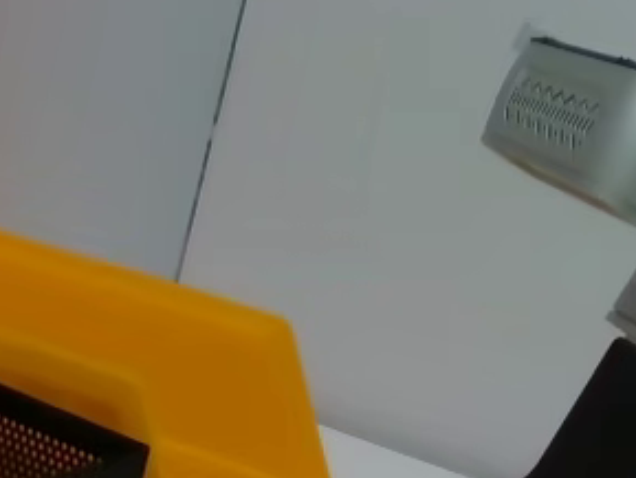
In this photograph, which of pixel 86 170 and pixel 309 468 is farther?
pixel 86 170

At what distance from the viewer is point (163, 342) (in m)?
0.553

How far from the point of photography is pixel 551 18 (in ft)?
2.617

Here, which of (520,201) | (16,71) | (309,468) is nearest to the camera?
(309,468)

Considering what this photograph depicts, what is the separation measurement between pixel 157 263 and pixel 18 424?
1.492 feet

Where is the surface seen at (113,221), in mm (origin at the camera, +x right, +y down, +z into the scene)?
(-120, -11, 796)

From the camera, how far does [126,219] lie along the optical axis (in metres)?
0.809

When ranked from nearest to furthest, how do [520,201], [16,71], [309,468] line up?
1. [309,468]
2. [16,71]
3. [520,201]

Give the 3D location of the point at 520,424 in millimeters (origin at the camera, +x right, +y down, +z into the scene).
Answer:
(123, 112, 819)

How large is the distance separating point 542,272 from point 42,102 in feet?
1.027

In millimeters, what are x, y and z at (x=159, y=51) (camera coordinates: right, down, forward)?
(-93, -110, 787)

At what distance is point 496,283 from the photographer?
0.819m

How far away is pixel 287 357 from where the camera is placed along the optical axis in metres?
0.538

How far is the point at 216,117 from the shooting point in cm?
87.7

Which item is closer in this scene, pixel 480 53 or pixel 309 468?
pixel 309 468

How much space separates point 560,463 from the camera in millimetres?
500

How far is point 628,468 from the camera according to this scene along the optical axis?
48.7cm

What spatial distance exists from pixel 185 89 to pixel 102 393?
1.421 feet

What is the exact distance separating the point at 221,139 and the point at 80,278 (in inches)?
12.76

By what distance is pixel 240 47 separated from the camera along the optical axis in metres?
0.868

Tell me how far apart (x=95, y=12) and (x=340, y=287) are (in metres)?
0.246

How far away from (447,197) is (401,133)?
0.050 meters
